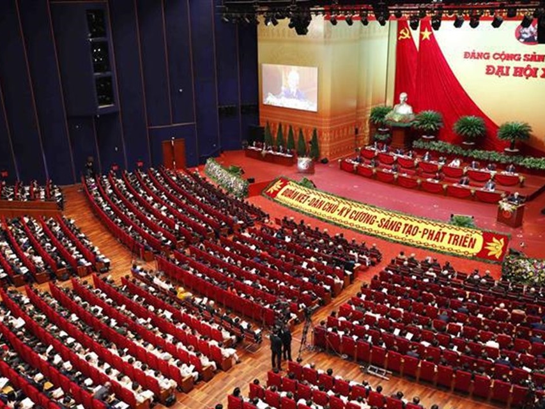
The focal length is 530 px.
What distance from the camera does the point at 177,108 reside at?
3129cm

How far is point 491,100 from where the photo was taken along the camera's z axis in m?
27.6

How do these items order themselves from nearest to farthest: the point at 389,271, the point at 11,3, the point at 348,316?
1. the point at 348,316
2. the point at 389,271
3. the point at 11,3

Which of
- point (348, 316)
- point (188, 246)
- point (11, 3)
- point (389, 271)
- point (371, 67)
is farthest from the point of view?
point (371, 67)

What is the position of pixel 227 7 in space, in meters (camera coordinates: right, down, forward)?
(-2.14, -9.38, 25.22)

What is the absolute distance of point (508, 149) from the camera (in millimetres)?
26575

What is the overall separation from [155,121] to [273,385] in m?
21.9

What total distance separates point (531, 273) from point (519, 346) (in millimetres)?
4932

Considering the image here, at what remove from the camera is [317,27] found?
1128 inches

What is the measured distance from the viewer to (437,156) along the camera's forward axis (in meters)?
28.6

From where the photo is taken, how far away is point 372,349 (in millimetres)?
13596

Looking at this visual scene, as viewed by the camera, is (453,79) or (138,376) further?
(453,79)

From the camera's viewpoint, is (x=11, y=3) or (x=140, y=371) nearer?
(x=140, y=371)

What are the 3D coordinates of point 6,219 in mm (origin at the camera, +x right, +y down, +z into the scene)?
(-11332, 639, 22357)

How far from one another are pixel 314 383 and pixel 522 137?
63.0 feet

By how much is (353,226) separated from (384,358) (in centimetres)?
946

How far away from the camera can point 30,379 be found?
39.2 feet

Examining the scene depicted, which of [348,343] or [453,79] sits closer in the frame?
[348,343]

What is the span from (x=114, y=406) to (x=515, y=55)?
24270mm

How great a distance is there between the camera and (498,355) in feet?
42.7

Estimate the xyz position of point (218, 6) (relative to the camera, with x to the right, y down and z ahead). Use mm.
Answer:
(-3174, -11545, 30853)

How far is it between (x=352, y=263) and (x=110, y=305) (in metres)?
7.94

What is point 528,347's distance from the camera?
13.3 meters
